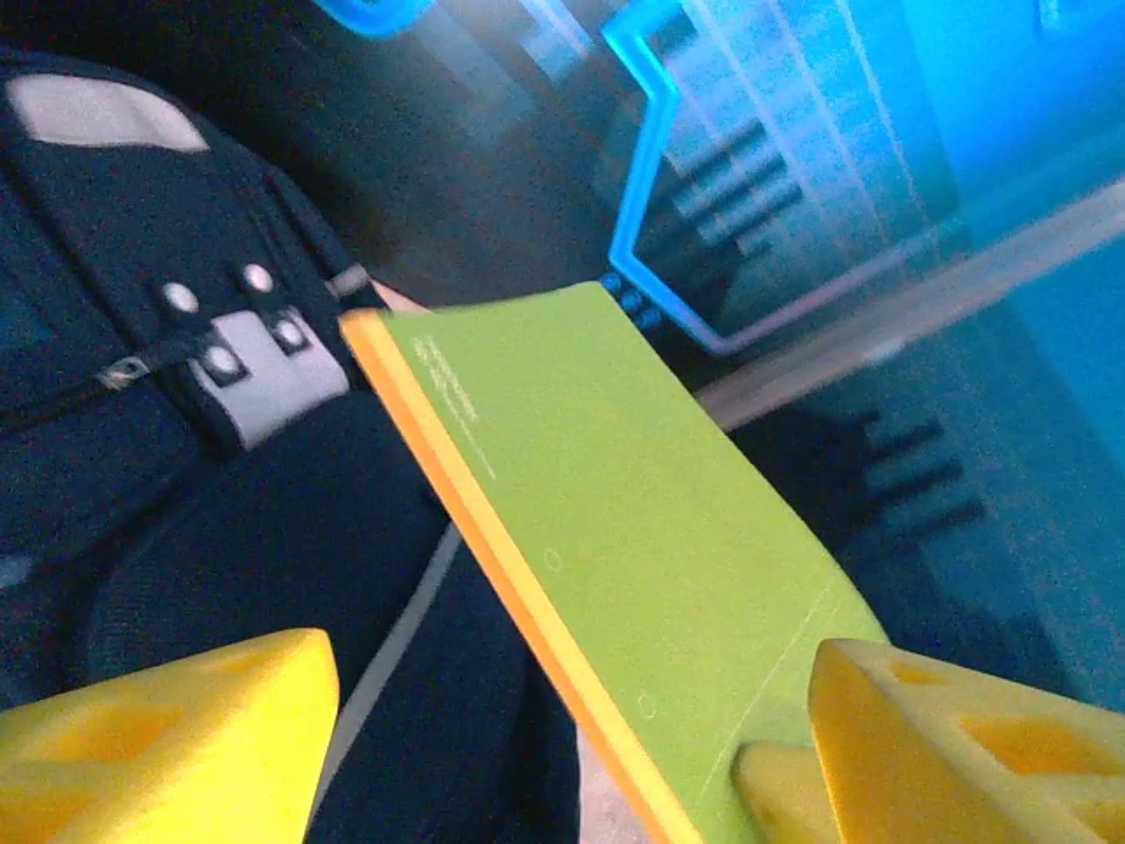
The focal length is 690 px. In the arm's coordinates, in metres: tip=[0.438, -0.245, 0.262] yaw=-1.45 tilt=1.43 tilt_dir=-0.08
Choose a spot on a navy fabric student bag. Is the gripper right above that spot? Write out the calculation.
Navy fabric student bag: pixel (160, 442)
Going straight down, the gripper lands: below the picture
Offset right in the picture ≈ -0.023 m
Offset up in the picture ≈ 0.146 m
Picture right, in the arm's axes = (cos(yaw), sin(yaw)) = (cos(-1.45), sin(-1.45)) = (0.121, -0.993)
Picture up, in the arm's axes = (-sin(yaw), cos(yaw)) = (0.993, 0.121)
Move = offset right · picture right + offset up · picture up = -0.023 · (0.121, -0.993) + 0.146 · (0.993, 0.121) = (0.142, 0.041) m
Target = tip + move = (0.438, -0.245) + (0.142, 0.041) = (0.580, -0.204) m
Length of the move = √(0.142² + 0.041²) = 0.148 m
Lined up (within 0.02 m)? 0.148 ≥ 0.02, so no
